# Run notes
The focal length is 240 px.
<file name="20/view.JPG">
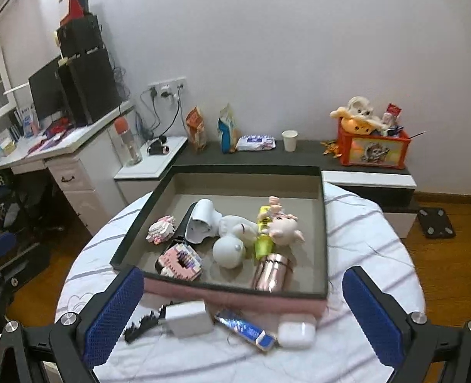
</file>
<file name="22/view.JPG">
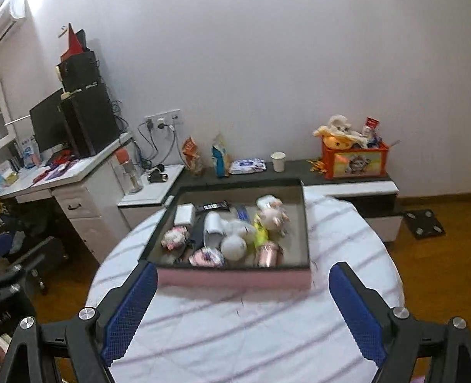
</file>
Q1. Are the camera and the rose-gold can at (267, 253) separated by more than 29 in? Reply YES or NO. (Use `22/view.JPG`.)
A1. NO

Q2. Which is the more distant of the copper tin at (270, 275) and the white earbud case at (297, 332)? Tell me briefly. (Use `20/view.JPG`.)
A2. The farther one is the copper tin.

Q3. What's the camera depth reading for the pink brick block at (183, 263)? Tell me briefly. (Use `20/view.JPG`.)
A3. 11.9 in from the camera.

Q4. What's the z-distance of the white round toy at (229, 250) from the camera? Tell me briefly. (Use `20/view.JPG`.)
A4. It's about 11.6 in away.

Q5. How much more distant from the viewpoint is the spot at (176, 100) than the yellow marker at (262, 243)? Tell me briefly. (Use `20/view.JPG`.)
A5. Something like 34.6 in.

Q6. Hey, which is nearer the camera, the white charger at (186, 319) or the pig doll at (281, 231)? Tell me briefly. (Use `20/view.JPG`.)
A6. I'd say the white charger.

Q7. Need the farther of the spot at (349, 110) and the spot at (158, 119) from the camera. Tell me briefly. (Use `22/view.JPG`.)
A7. I think the spot at (158, 119).

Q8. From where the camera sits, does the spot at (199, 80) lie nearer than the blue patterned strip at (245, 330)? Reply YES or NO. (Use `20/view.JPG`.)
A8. NO

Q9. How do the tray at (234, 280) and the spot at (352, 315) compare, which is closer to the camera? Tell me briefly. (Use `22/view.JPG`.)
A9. The spot at (352, 315) is in front.

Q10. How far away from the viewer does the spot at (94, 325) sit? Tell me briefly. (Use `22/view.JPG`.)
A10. Roughly 2.5 in.

